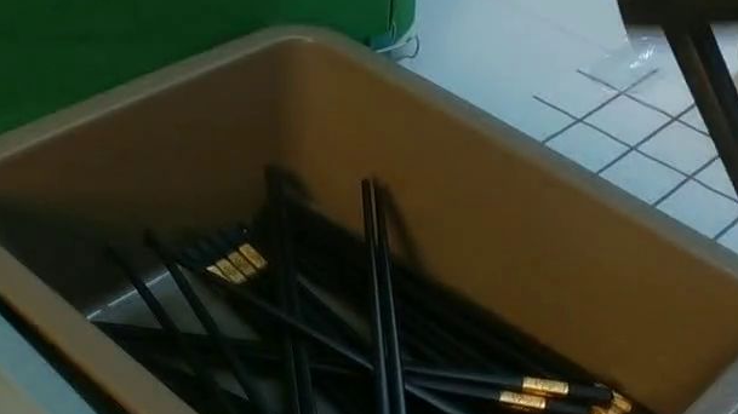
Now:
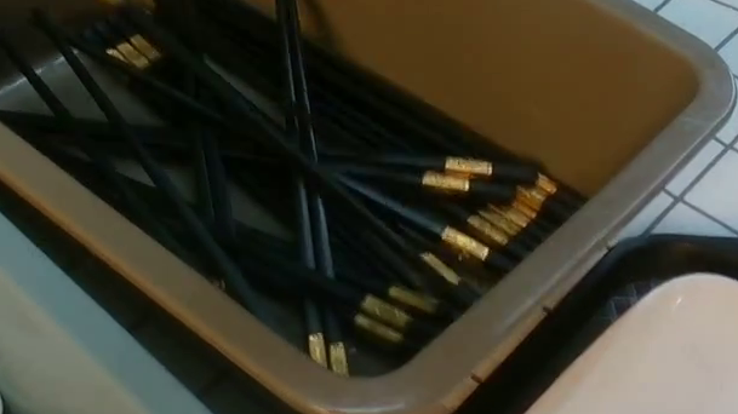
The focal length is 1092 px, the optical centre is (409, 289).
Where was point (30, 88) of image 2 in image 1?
[141, 302]
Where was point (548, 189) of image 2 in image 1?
[623, 407]
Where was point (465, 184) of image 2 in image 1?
[542, 402]
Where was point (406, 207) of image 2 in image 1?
out of view
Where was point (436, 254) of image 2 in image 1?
out of view
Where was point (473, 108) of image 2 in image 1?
[549, 326]
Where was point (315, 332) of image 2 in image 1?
out of view
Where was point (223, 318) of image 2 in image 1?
out of view
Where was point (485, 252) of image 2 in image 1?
out of view
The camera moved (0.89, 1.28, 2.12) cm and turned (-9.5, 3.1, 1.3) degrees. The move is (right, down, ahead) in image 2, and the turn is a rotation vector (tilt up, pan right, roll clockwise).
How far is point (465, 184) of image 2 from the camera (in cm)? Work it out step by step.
Match in image 1: (542, 402)
Lens distortion: small
Without the rotation = (542, 402) rotated by (9.5, -3.1, -1.3) degrees = (482, 218)
Parallax in y = 218 - 184 = 34 px
Pixels from centre = 218 - 289 = -71 px
Depth = (focal length * move down - pixels from centre * move ahead) / parallax = (1092 * 1.28 - (-71) * 2.12) / 34 = (1397.76 - (-150.52)) / 34 = 1548.28 / 34 = 45.5 cm
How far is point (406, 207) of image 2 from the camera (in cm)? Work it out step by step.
Match in image 1: out of view, so can't triangulate
Depth by eye ≈ 45.1 cm
